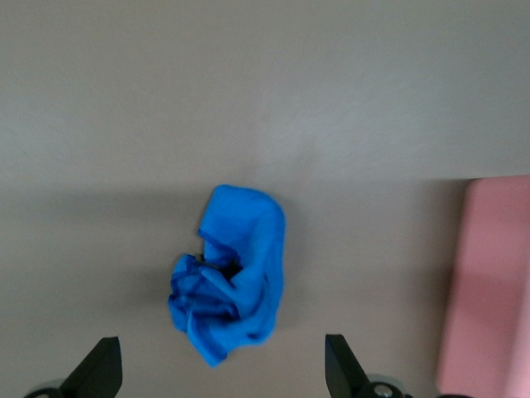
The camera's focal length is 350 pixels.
What's the distance from the claw tips to the pink bin at <485, 351>?
Options: 239 millimetres | 124 millimetres
=> 239 millimetres
How far forward until the jaws are level with the cloth at <224, 297>?
Options: 58 millimetres | 617 millimetres | 281 millimetres | 128 millimetres
=> 128 millimetres
Does the hand's line of travel pass the cloth at <224, 297> at a distance of 10 millimetres or less?
Options: Yes | No
=> No
